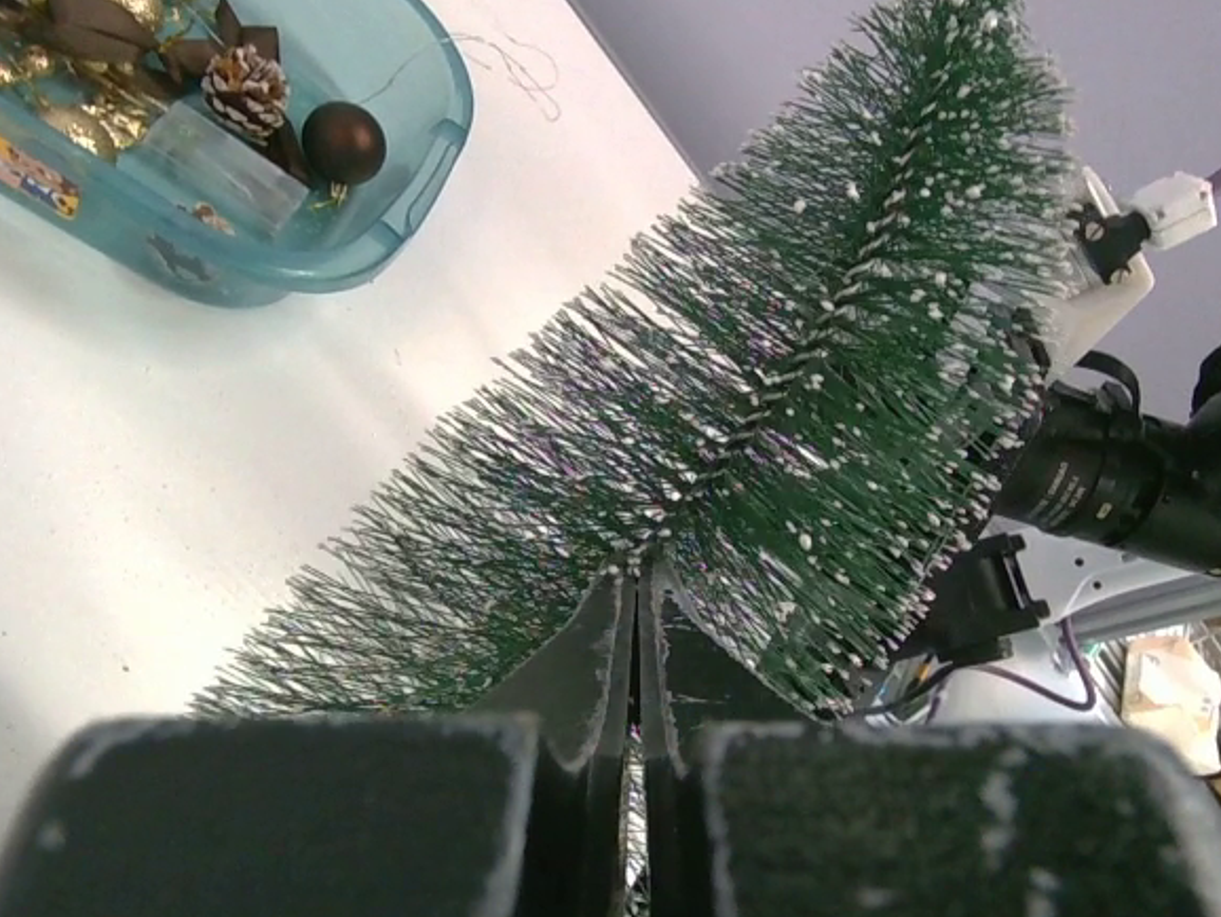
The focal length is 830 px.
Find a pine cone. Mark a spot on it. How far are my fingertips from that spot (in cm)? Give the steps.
Where the fingertips would meet: pixel (639, 560), depth ≈ 14.9 cm
Pine cone: pixel (243, 81), depth ≈ 44.7 cm
Ahead = object depth − fingertip depth = 44.7 − 14.9 = 29.8 cm
Right of the fingertips ≈ -22.1 cm
Down from the fingertips ≈ -22.6 cm
Straight-line distance = √(ahead² + right² + down²) = √(29.8² + (-22.1)² + (-22.6)²) = 43.4 cm
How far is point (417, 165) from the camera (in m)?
0.486
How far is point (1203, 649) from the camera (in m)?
1.128
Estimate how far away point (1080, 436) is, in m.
0.305
